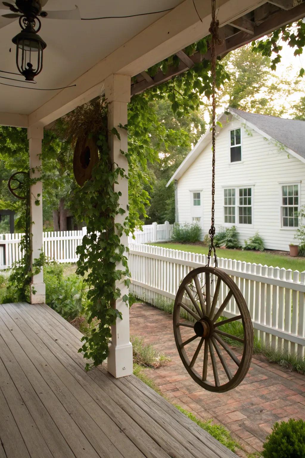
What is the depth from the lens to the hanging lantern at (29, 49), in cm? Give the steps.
Edges: (22, 16), (33, 81)
Real span parallel to the image plane ≈ 39.5 cm
Span in the image = √((33 − 22)² + (81 − 16)²) = 66 px
Focal length ≈ 380 px
Depth = focal length × real span ÷ span in the image = 380 × 39.5 ÷ 66 = 227.4 cm
